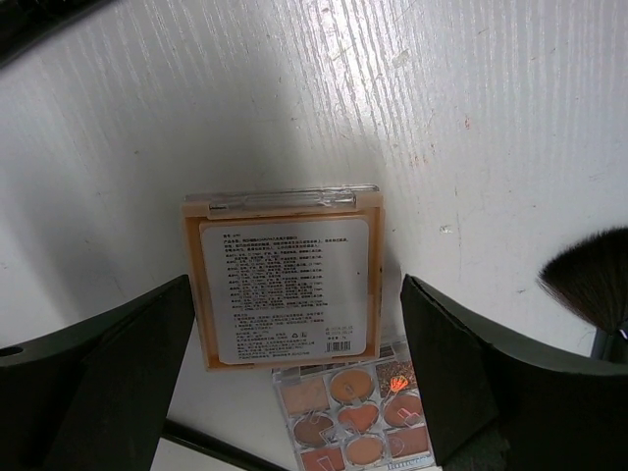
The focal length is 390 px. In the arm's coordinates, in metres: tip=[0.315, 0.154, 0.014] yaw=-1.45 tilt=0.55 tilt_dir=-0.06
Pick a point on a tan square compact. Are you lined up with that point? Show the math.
Tan square compact: pixel (287, 262)
Where the gripper would land: (298, 284)
Gap right in the image ≈ -0.004 m
Gap up in the image ≈ 0.012 m
Image right, in the arm's axes = (cos(yaw), sin(yaw)) = (cos(-1.45), sin(-1.45)) = (0.121, -0.993)
Image up, in the arm's axes = (-sin(yaw), cos(yaw)) = (0.993, 0.121)
Move = gap right × image right + gap up × image up = -0.004 × (0.121, -0.993) + 0.012 × (0.993, 0.121) = (0.011, 0.005) m
Target = tip + move = (0.315, 0.154) + (0.011, 0.005) = (0.326, 0.159) m
Distance to move = √(0.011² + 0.005²) = 0.012 m
Lined up (within 0.02 m)? 0.012 < 0.02, so yes
